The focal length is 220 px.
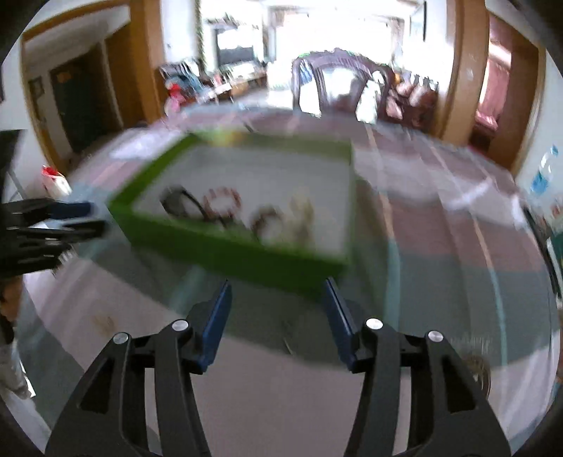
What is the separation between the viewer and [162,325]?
17.7 cm

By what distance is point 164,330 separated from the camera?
0.220ft

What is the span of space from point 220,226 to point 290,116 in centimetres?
43.0

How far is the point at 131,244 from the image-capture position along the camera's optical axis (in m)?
0.243

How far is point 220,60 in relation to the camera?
10.051ft

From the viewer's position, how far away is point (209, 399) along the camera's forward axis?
0.133 m

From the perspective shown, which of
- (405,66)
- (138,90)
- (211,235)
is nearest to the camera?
(211,235)

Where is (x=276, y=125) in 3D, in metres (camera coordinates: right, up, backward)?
(-0.004, 0.252, -0.490)

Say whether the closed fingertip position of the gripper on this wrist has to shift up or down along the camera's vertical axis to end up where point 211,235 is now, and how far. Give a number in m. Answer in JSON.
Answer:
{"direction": "up", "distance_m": 0.031}

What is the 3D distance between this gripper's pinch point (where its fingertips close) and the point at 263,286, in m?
0.076

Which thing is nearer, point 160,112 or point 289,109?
point 289,109

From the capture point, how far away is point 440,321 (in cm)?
16.6

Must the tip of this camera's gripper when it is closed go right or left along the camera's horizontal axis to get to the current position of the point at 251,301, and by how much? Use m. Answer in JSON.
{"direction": "left", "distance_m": 0.027}

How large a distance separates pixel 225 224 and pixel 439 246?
11.16 inches

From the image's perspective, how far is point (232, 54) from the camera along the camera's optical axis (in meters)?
3.235

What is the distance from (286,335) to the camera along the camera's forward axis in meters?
0.176

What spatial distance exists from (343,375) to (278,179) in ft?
0.897

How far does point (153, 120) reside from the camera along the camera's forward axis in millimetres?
2663

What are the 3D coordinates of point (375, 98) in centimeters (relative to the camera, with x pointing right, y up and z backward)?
(41.3, 55.0, -73.3)

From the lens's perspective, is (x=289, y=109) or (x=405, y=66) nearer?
(x=289, y=109)

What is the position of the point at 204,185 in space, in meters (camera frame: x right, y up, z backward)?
(-0.117, 0.068, -0.323)

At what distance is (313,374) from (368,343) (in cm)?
11.4

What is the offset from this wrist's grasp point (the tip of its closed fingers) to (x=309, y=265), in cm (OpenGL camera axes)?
(2.1, 1.0, -2.5)

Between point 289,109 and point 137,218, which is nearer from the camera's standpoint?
point 137,218

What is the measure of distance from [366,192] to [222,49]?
14.570ft

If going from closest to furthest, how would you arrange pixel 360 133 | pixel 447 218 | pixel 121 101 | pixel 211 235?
pixel 211 235, pixel 447 218, pixel 360 133, pixel 121 101

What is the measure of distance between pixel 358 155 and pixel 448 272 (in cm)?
28.2
